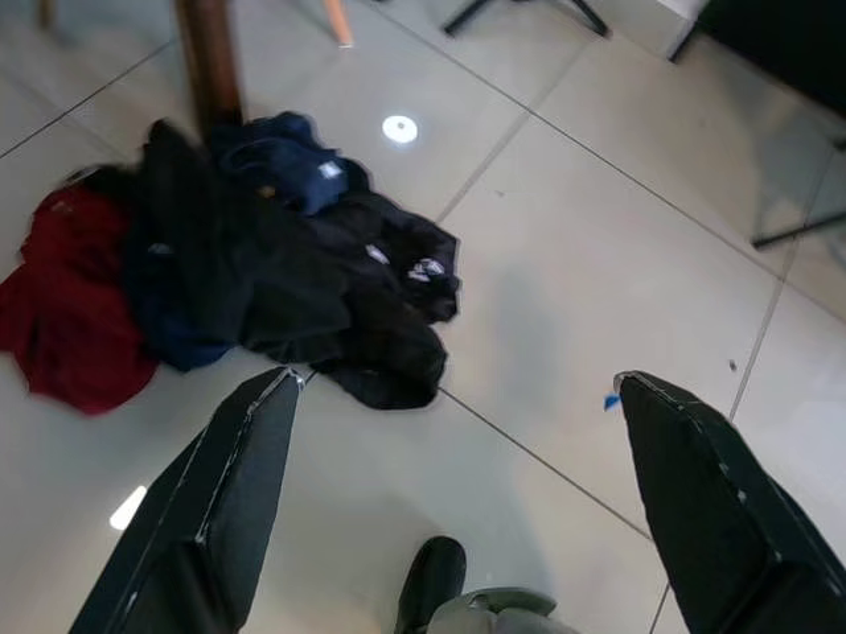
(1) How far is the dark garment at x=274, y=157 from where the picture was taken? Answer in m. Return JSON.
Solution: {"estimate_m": 0.757}
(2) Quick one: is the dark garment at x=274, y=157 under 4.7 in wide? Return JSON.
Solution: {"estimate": false}
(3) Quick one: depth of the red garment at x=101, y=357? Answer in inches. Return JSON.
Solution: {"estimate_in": 28.0}
